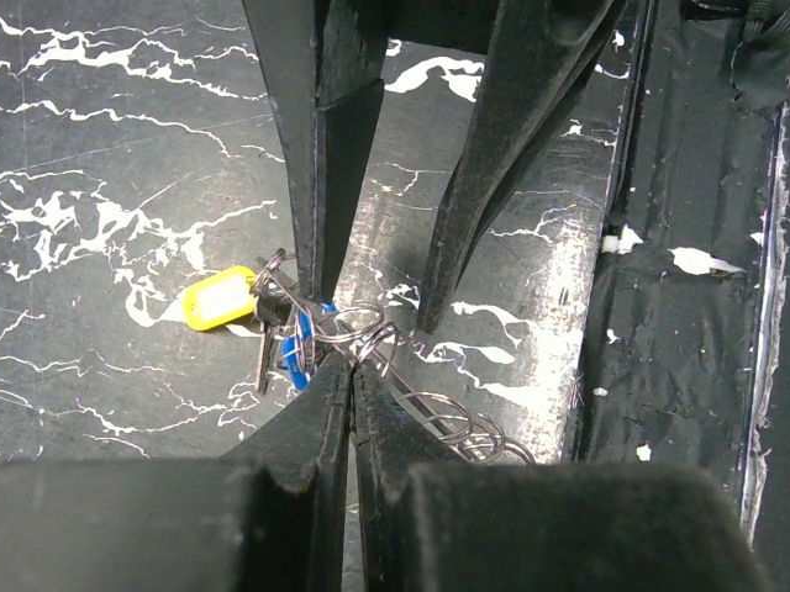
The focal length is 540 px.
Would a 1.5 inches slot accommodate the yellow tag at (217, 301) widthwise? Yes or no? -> Yes
